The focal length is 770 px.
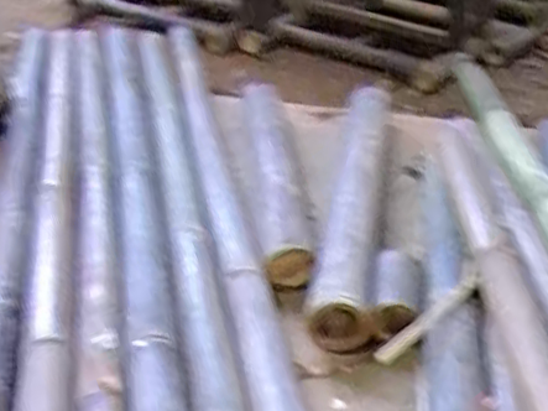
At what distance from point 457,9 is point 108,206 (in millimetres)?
1495

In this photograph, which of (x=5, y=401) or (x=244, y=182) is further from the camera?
(x=244, y=182)

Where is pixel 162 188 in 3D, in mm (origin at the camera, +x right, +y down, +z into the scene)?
(-193, -29, 1341)

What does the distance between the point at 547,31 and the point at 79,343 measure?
191.6 centimetres

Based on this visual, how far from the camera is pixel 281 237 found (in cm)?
122.4

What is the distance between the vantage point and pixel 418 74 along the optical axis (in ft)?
6.962

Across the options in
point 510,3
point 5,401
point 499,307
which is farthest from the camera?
point 510,3

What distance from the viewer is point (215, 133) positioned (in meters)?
1.456

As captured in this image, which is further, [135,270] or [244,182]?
[244,182]

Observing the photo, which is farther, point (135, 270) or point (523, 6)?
point (523, 6)

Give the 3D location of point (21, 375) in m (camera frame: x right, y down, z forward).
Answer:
(-0.289, 0.195, 0.889)

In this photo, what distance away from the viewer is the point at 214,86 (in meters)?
1.849

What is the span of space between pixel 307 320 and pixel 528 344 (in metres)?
0.270

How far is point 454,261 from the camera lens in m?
1.040

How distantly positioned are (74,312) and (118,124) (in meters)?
0.501

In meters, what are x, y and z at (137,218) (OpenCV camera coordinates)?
(-0.203, 0.019, 1.153)

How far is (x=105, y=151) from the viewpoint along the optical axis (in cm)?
124.8

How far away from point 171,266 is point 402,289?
12.83 inches

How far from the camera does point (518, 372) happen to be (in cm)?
89.0

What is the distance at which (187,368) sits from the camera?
0.924 metres

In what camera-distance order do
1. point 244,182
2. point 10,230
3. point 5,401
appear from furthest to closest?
point 244,182 > point 10,230 > point 5,401

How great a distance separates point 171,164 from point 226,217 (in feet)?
0.775

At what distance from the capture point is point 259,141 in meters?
1.334
